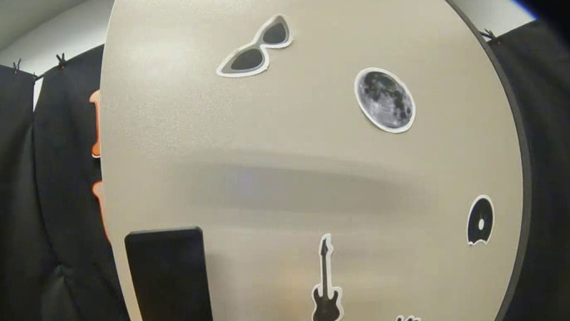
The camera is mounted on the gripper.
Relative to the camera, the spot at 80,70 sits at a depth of 89.3 cm.
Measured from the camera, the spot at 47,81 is 88.7 cm away.
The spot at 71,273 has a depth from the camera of 71.0 cm.
